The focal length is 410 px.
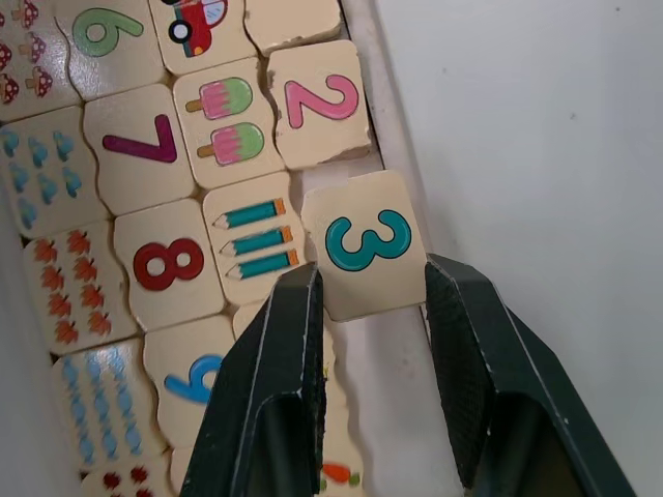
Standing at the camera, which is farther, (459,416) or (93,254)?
(93,254)

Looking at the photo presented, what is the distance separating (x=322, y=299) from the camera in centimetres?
9.5

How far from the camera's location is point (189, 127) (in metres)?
0.123

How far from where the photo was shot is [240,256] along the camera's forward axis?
123 millimetres

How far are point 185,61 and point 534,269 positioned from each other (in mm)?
126

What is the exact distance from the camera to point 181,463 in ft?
0.407

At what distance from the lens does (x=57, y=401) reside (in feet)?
0.414

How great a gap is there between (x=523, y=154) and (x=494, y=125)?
0.043ft

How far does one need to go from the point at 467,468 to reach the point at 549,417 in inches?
0.82

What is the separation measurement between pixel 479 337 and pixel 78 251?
11.7cm

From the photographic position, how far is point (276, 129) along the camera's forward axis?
12.3 cm

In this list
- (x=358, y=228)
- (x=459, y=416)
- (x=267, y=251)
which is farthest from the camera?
(x=267, y=251)

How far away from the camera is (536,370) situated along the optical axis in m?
0.063

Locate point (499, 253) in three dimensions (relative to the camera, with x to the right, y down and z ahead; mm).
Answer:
(54, 2, 128)

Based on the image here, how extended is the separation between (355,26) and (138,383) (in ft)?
0.421

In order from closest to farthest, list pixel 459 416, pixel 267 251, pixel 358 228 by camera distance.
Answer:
pixel 459 416 < pixel 358 228 < pixel 267 251

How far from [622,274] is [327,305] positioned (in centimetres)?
9.9

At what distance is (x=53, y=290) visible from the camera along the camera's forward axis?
0.408ft

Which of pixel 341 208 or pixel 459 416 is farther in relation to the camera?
pixel 341 208

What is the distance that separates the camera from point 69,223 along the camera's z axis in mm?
124

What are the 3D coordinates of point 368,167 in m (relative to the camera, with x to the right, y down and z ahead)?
(0.012, -0.024, 0.124)

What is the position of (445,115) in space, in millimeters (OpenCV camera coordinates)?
(37, -41, 128)

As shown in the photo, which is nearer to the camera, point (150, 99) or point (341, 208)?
point (341, 208)
